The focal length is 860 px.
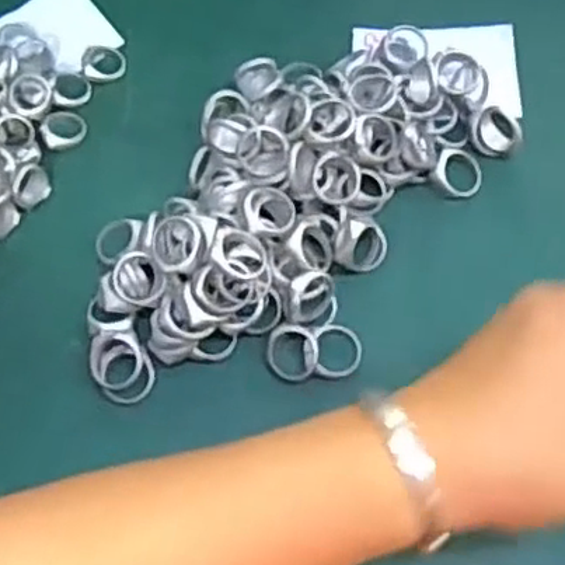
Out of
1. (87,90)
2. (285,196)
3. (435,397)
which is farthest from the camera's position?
(87,90)

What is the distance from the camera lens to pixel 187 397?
14.51 inches

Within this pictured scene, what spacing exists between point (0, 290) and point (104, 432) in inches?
3.22

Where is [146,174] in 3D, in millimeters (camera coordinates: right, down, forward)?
(-63, -51, 403)

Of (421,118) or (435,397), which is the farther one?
(421,118)

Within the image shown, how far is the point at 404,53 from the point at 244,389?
17.6 cm

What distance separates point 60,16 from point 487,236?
0.242 m

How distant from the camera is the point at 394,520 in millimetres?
259

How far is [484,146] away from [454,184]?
0.024m

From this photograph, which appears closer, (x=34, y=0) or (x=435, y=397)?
(x=435, y=397)

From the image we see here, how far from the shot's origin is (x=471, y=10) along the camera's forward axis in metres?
0.440

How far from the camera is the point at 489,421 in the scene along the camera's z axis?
0.261 metres

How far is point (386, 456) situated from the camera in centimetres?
26.2

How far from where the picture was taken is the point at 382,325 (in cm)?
37.0

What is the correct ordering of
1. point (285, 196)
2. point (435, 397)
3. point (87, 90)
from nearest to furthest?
point (435, 397)
point (285, 196)
point (87, 90)

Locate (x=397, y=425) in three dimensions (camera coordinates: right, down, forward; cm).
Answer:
(3.6, 4.3, 26.8)

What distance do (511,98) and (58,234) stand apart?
22.2 centimetres

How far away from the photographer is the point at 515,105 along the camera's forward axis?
1.321 feet

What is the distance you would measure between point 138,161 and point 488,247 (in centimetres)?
16.7

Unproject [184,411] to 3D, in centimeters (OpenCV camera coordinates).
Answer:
(-4.1, 5.3, 36.8)

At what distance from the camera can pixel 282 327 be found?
366 millimetres

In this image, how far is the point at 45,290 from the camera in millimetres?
388
